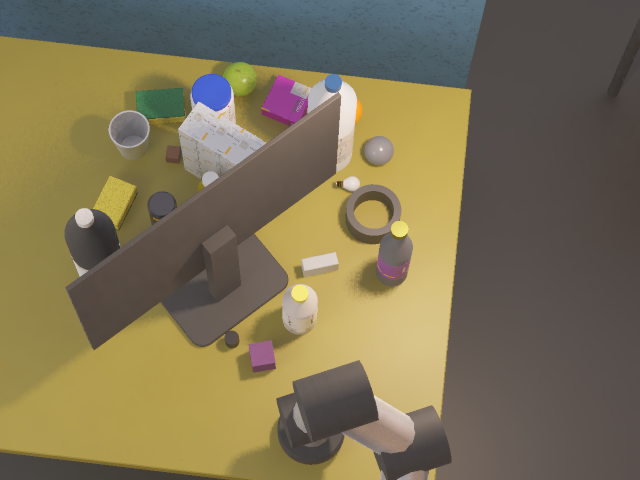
est. distance the sponge at (161, 105) to the bottle at (299, 309):
0.52 m
the bottle at (299, 309) depth value:
2.76 m
camera range to the block at (319, 264):
2.88 m
